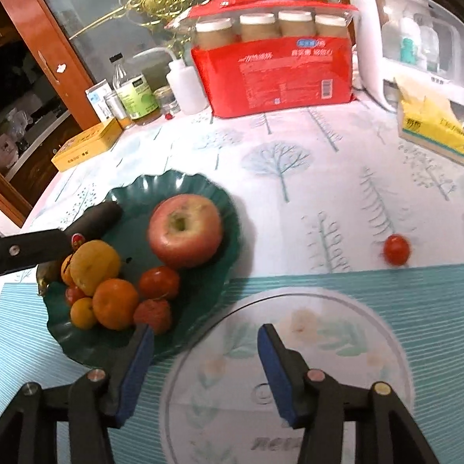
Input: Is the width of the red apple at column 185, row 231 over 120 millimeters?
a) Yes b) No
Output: b
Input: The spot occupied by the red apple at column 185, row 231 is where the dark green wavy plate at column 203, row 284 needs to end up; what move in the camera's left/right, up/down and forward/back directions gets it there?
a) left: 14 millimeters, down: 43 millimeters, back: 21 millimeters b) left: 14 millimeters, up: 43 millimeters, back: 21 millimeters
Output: b
